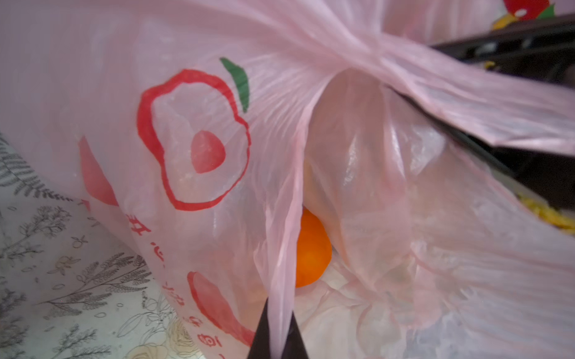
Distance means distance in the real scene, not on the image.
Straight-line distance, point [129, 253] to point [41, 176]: 9.2 cm.
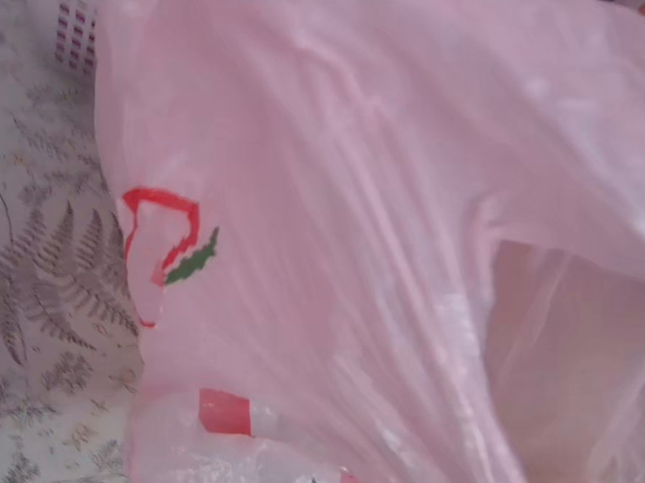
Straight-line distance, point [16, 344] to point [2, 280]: 4.0 cm.
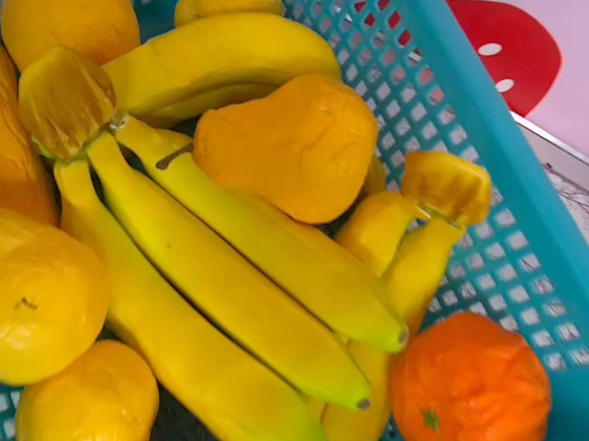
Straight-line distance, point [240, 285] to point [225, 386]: 4.0 cm.
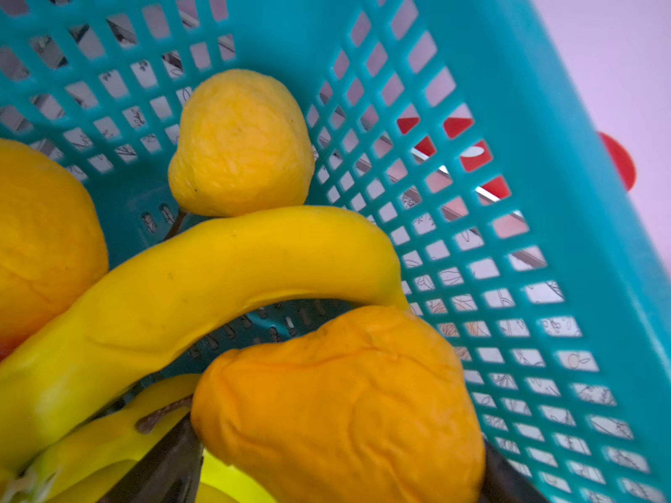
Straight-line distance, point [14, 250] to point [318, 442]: 9.7 cm.
